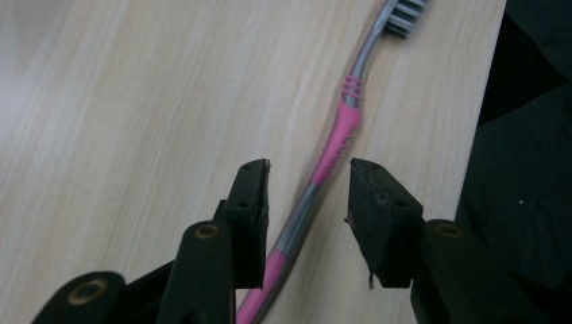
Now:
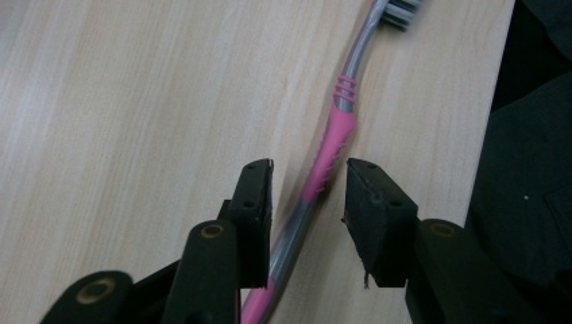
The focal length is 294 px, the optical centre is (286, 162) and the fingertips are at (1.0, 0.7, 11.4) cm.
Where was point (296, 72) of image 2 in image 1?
[308, 72]
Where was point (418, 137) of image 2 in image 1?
[416, 131]
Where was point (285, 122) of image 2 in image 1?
[297, 116]
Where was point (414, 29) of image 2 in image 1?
[414, 37]
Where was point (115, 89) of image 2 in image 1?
[145, 85]
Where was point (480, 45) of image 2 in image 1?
[472, 52]
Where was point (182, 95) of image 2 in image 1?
[206, 90]
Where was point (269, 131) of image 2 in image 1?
[283, 124]
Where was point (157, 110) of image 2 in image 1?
[182, 103]
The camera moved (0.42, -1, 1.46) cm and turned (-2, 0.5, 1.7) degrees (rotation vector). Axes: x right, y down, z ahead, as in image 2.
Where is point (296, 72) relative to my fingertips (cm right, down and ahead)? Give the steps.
Same point in image 1: (308, 72)
Lens distortion: small
Without the rotation = (308, 72) rotated by (2, -0.5, -1.7) degrees = (303, 60)
Disparity in y = 60 − 72 = -12 px
Pixels from centre = 60 − 162 = -102 px
Depth = (focal length × move down − pixels from centre × move ahead) / disparity = (294 × (-1) − (-102) × 1.46) / (-12) = (-294 − (-148.92)) / (-12) = -145.08 / (-12) = 12.1 cm
Right of the camera = (x − centre x) × depth / focal length = (296 − 286) × 12.1 / 294 = 0.4 cm
Down from the camera = (y − centre y) × depth / focal length = (72 − 162) × 12.1 / 294 = -3.7 cm
From the fingertips = (right, down, depth) − fingertips = (0.4, -3.7, 12.1) − (1.0, 0.7, 11.4) = (-0.6, -4.4, 0.7) cm
Would closing now pinch that exact spot? no
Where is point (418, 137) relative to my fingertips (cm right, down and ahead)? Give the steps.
Same point in image 1: (416, 131)
Lens distortion: small
Without the rotation = (416, 131) rotated by (2, -0.5, -1.7) degrees = (412, 117)
Disparity in y = 117 − 137 = -20 px
Pixels from centre = 117 − 162 = -45 px
Depth = (focal length × move down − pixels from centre × move ahead) / disparity = (294 × (-1) − (-45) × 1.46) / (-20) = (-294 − (-65.7)) / (-20) = -228.3 / (-20) = 11.4 cm
Right of the camera = (x − centre x) × depth / focal length = (418 − 286) × 11.4 / 294 = 5.1 cm
Down from the camera = (y − centre y) × depth / focal length = (137 − 162) × 11.4 / 294 = -1.0 cm
From the fingertips = (right, down, depth) − fingertips = (5.1, -1.0, 11.4) − (1.0, 0.7, 11.4) = (4.1, -1.7, 0.0) cm
Would closing now pinch that exact spot? maybe
